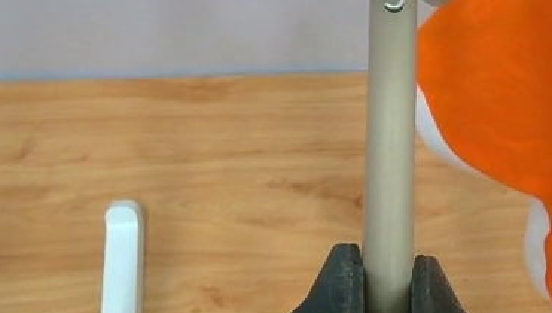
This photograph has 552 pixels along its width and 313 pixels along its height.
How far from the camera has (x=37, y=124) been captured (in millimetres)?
701

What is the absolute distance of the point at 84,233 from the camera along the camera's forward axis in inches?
25.12

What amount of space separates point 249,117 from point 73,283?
227 millimetres

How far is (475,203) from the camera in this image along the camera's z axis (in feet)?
1.984

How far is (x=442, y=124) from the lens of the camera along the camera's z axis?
0.330 m

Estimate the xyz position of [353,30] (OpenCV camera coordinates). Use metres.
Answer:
(0.078, -0.124, 0.639)

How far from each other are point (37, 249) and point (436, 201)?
0.373 metres

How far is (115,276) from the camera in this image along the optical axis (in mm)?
595

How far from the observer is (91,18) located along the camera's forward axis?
0.645m

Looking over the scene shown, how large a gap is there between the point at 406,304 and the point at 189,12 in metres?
0.550

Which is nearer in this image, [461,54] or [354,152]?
[461,54]

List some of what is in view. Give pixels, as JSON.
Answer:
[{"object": "separate beige hanger bar", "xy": [395, 90]}]

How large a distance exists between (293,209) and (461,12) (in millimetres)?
359

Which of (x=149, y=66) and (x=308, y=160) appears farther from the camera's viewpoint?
(x=149, y=66)

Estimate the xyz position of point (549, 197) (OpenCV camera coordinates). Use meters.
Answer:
(0.140, 0.021, 0.310)

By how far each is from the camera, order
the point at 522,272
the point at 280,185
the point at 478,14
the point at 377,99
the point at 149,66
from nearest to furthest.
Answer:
1. the point at 377,99
2. the point at 478,14
3. the point at 522,272
4. the point at 280,185
5. the point at 149,66

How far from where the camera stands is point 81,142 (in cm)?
68.6

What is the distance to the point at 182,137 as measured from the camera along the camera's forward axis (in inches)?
26.61
